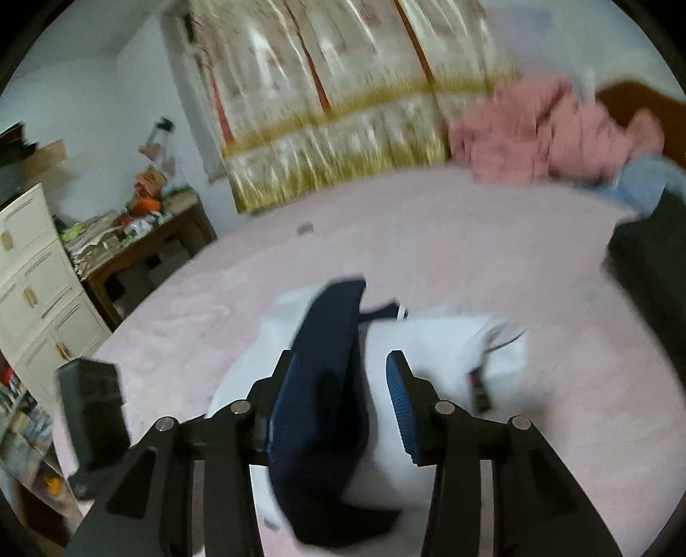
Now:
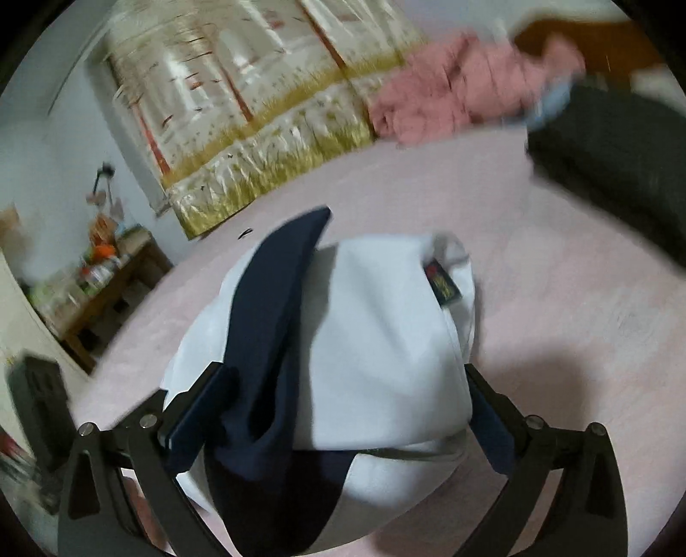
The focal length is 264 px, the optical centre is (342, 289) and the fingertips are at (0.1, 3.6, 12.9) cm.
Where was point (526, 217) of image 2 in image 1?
[588, 310]
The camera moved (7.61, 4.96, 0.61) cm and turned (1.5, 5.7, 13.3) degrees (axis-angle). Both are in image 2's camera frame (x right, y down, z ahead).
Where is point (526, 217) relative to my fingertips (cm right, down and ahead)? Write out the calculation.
Same point in image 1: (588, 310)
Lens distortion: too large to triangulate
Depth by eye: about 22.3 cm
Right of the camera: about 19.6 cm
Down from the camera: about -7.6 cm
Offset = (right, down, depth) - fingertips = (19.6, -7.6, 22.3) - (0.1, 3.6, 12.9) = (19.5, -11.2, 9.4) cm
Between the fingers? no
